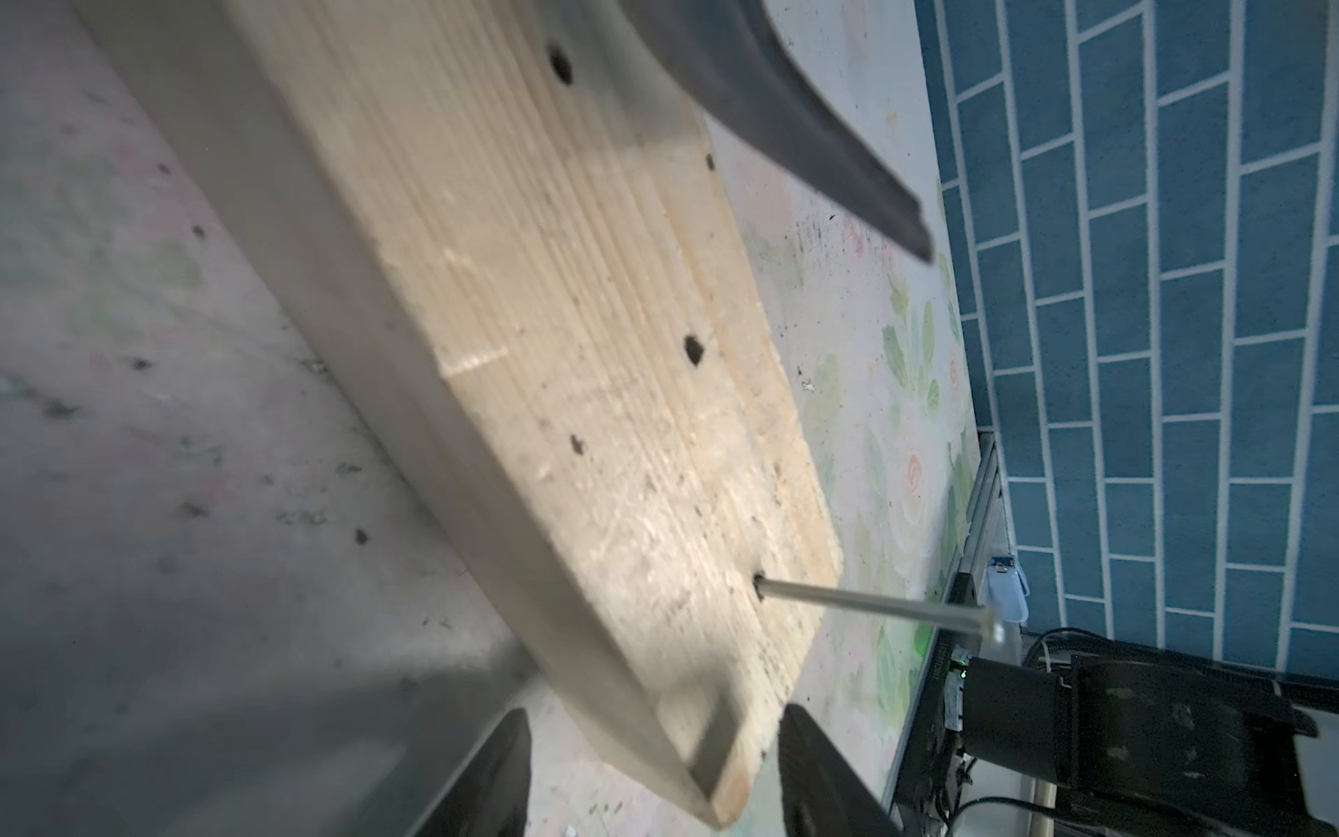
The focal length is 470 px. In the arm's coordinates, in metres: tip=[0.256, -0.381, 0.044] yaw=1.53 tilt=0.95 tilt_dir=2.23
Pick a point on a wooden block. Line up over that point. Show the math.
Wooden block: pixel (448, 164)
Spot straight below the gripper: (654, 714)
Gap right in the image: about -0.047 m
Gap up in the image: about 0.084 m
Image right, in the arm's axes = (cos(yaw), sin(yaw)) = (cos(1.53), sin(1.53)) = (0.041, 0.999)
Image up, in the arm's axes = (-sin(yaw), cos(yaw)) = (-0.999, 0.041)
Move = gap right * image right + gap up * image up = -0.047 * (0.041, 0.999) + 0.084 * (-0.999, 0.041) = (-0.086, -0.044) m
Target = tip + move = (0.256, -0.381) + (-0.086, -0.044) = (0.170, -0.425) m
Length of the move = sqrt((-0.086)^2 + (-0.044)^2) = 0.097 m
Already lined up (within 0.02 m)? 0.097 >= 0.02, so no
